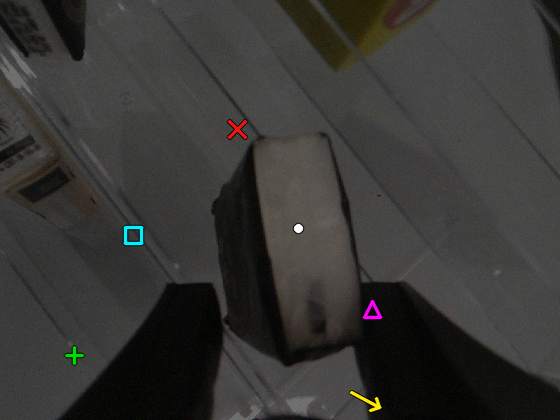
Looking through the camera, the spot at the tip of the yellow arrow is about 8.9cm away.
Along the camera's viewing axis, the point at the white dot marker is 10.4cm out.
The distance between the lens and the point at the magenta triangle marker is 10.3cm.
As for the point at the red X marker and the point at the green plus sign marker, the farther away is the point at the red X marker.
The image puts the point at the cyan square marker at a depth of 24.3cm.
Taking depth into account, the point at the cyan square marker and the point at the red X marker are 9.0cm apart.
